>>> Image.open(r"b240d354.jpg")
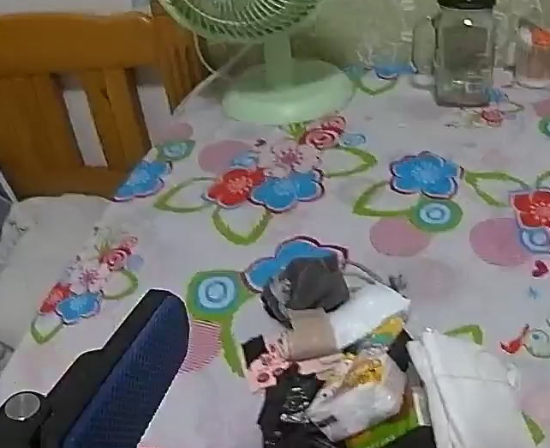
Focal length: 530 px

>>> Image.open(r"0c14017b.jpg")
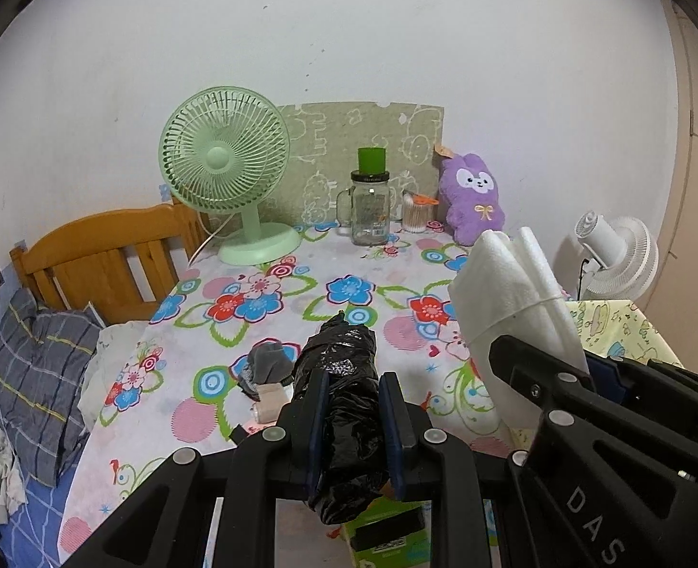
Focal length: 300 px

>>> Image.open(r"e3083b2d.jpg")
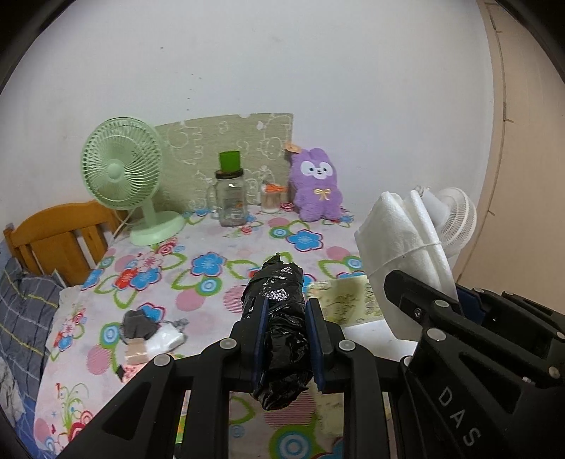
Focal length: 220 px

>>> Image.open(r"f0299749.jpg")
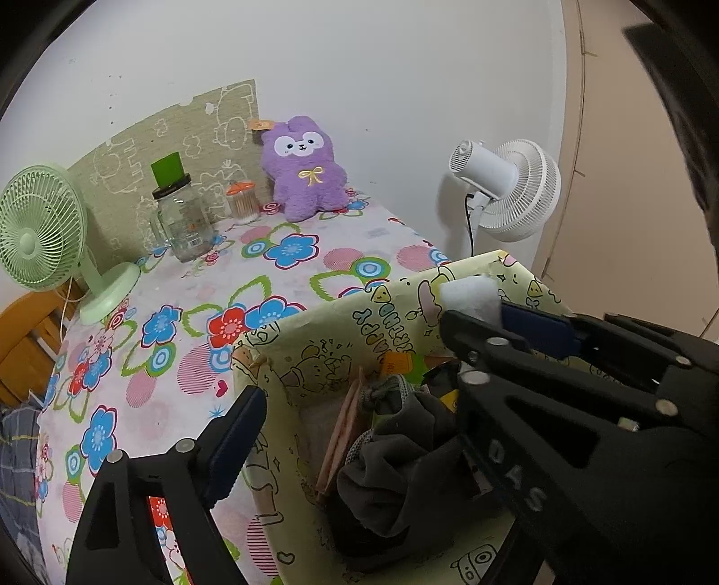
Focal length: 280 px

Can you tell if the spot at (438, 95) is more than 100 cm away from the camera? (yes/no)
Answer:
No
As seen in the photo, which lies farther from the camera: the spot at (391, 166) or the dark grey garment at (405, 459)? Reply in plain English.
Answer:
the spot at (391, 166)
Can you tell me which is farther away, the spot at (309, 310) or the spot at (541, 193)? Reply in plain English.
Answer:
the spot at (541, 193)
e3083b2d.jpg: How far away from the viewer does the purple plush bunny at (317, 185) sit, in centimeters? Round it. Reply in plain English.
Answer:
55 cm or so.
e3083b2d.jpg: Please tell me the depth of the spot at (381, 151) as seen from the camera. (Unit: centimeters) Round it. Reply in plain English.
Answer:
About 65 cm.
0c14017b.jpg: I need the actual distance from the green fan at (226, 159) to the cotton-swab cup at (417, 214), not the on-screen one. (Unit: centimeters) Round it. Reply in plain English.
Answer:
Approximately 40 cm.
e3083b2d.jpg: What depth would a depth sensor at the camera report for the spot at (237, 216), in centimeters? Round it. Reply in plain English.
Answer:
53 cm from the camera.
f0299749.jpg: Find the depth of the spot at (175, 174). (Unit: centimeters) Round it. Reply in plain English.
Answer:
I'd estimate 32 cm.
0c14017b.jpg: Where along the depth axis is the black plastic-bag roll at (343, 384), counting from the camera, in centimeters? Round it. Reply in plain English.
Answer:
Somewhere near 12 cm.
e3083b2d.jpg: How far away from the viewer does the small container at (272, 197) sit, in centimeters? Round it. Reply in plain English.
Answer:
The camera is 59 cm from the small container at (272, 197).
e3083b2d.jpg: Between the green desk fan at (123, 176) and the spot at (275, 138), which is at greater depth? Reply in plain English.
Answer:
The more distant is the spot at (275, 138).
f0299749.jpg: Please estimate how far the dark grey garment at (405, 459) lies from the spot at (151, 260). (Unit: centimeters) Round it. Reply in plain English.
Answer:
60 cm
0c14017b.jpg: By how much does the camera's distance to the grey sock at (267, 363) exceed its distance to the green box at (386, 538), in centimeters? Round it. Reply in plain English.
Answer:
Something like 13 cm.
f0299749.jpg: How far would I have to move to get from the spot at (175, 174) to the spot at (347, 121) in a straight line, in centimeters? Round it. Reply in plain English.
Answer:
They're about 37 cm apart.
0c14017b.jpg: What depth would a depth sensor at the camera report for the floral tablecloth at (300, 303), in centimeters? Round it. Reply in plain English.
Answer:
About 42 cm.
